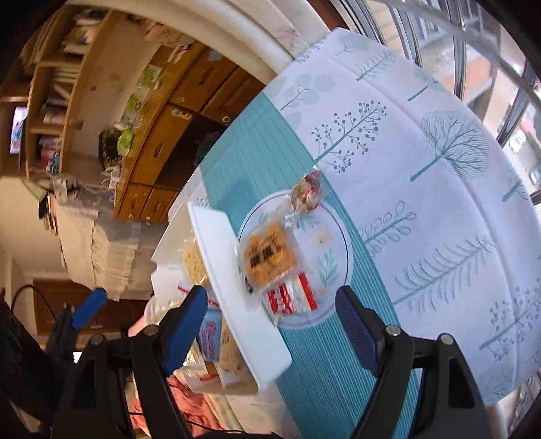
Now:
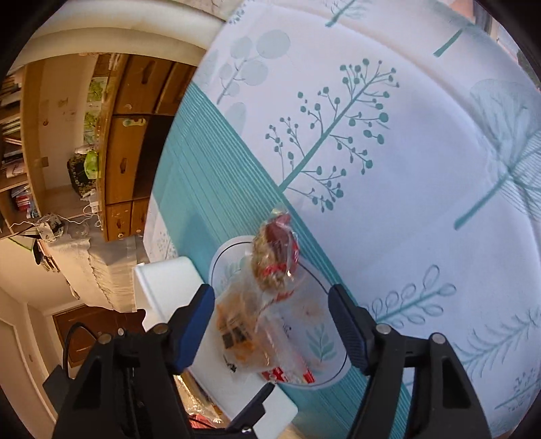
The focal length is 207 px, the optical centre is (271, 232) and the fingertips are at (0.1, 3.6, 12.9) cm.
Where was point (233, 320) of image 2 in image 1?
[265, 241]
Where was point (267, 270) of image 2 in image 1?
[305, 192]
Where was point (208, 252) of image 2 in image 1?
[247, 206]
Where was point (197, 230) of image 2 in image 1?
[241, 190]
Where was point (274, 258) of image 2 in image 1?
[311, 188]
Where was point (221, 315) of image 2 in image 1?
[253, 243]
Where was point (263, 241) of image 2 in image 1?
[304, 180]
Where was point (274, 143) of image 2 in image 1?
[316, 137]
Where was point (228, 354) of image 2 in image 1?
[250, 275]
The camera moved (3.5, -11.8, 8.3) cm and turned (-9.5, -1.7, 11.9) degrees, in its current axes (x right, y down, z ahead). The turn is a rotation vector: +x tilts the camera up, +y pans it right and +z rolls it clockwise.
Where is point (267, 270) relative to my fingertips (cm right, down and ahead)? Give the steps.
Match in image 1: (305, 192)
Lens distortion: small
Corrected for the turn = (305, 192) rotated by (9.5, 1.7, -11.9) degrees = (300, 147)
Parallax in y = 147 - 270 = -123 px
Pixels from centre = 147 - 232 = -85 px
Depth = (focal length * move down - pixels from centre * move ahead) / parallax = (207 * (-11.8) - (-85) * 8.3) / (-123) = (-2442.6 - (-705.5)) / (-123) = -1737.1 / (-123) = 14.1 cm
Right of the camera = (x - centre x) * depth / focal length = (267 - 271) * 14.1 / 207 = -0.3 cm
Down from the camera = (y - centre y) * depth / focal length = (270 - 232) * 14.1 / 207 = 2.6 cm
From the fingertips = (right, down, depth) - fingertips = (-0.3, 2.6, 14.1) - (0.1, 3.6, 12.9) = (-0.4, -1.0, 1.2) cm
Is that point where the fingertips would close? maybe
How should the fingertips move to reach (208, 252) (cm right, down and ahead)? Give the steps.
Match in image 1: (247, 206)
Lens distortion: small
Corrected for the turn = (247, 206) rotated by (9.5, 1.7, -11.9) degrees = (244, 176)
Parallax in y = 176 - 252 = -76 px
Pixels from centre = 176 - 232 = -56 px
Depth = (focal length * move down - pixels from centre * move ahead) / parallax = (207 * (-11.8) - (-56) * 8.3) / (-76) = (-2442.6 - (-464.8)) / (-76) = -1977.8 / (-76) = 26.0 cm
Right of the camera: about -8.2 cm
Down from the camera: about 2.6 cm
From the fingertips = (right, down, depth) - fingertips = (-8.2, 2.6, 26.0) - (0.1, 3.6, 12.9) = (-8.3, -1.0, 13.1) cm
Is that point where the fingertips would close? no
